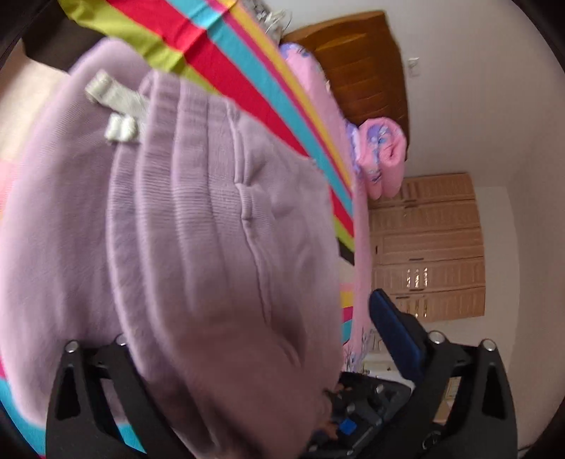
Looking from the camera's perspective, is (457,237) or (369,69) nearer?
(369,69)

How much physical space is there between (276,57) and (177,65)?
0.260 meters

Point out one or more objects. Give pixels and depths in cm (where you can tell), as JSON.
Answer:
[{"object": "pale grey drawstring", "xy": [117, 109]}, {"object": "pink flowered quilt", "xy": [385, 155], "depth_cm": 141.0}, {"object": "soft lilac knit pants", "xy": [198, 226]}, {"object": "brown wooden headboard", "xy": [360, 71], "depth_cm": 111.4}]

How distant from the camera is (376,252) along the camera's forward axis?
102.18 inches

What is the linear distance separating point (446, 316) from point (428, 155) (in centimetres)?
196.3

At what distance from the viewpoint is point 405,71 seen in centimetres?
113.4

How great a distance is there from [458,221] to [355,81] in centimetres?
213.9

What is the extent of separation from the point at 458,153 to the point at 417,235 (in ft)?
3.956

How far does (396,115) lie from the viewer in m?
1.498

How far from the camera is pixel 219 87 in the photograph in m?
0.188

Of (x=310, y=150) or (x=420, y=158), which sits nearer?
(x=310, y=150)

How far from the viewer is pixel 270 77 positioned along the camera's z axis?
0.937ft

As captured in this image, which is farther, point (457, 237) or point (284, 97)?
point (457, 237)

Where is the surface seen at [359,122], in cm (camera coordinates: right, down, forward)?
(65.6, -92.6, 159.2)

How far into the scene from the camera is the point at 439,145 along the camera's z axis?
1843 millimetres

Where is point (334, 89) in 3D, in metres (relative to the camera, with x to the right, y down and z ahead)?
(0.378, -1.023, 1.290)

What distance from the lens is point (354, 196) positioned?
1.403 meters

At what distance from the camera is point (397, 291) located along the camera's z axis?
2.357 m
